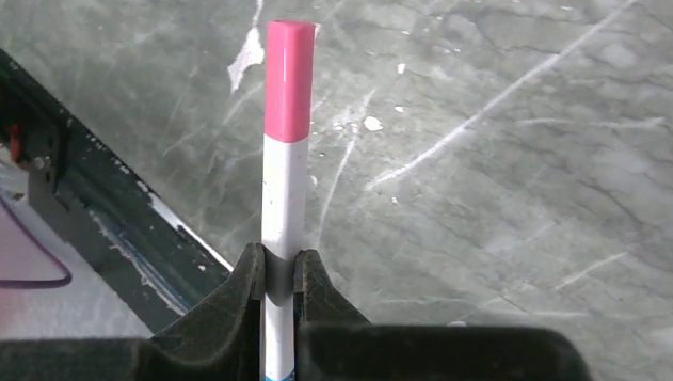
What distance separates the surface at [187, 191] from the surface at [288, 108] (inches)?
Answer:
8.1 inches
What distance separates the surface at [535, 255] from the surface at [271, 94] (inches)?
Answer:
5.4 inches
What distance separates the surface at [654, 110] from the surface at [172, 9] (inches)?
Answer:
9.6 inches
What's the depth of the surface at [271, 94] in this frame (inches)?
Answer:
4.8 inches
